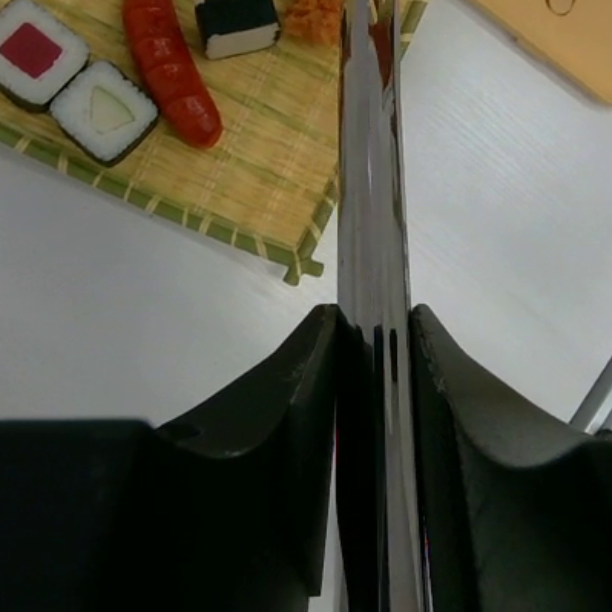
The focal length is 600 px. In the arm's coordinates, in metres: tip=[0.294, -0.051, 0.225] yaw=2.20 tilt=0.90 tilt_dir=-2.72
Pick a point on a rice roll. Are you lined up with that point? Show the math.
Rice roll: at (103, 109)
Where the gripper would land, going straight down: (372, 321)
Offset right in the picture ≈ -0.095 m
Offset up in the picture ≈ 0.087 m
Picture right, in the arm's axes = (cos(yaw), sin(yaw)) = (cos(2.20), sin(2.20)) = (-0.589, 0.808)
Picture up, in the arm's axes = (-sin(yaw), cos(yaw)) = (-0.808, -0.589)
Move = offset right * picture right + offset up * picture up = -0.095 * (-0.589, 0.808) + 0.087 * (-0.808, -0.589) = (-0.014, -0.128) m
Target = tip + move = (0.294, -0.051) + (-0.014, -0.128) = (0.280, -0.179) m
Distance to move = sqrt((-0.014)^2 + (-0.128)^2) = 0.129 m
Lined up (within 0.02 m)? 0.129 >= 0.02, so no
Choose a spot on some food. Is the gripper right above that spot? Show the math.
Food: at (161, 52)
Where the gripper would land, going straight down: (372, 321)
Offset right in the picture ≈ -0.067 m
Offset up in the picture ≈ 0.117 m
Picture right, in the arm's axes = (cos(yaw), sin(yaw)) = (cos(2.20), sin(2.20)) = (-0.589, 0.808)
Picture up, in the arm's axes = (-sin(yaw), cos(yaw)) = (-0.808, -0.589)
Move = offset right * picture right + offset up * picture up = -0.067 * (-0.589, 0.808) + 0.117 * (-0.808, -0.589) = (-0.055, -0.123) m
Target = tip + move = (0.294, -0.051) + (-0.055, -0.123) = (0.239, -0.174) m
Distance to move = sqrt((-0.055)^2 + (-0.123)^2) = 0.135 m
Lined up (within 0.02 m)? 0.135 >= 0.02, so no
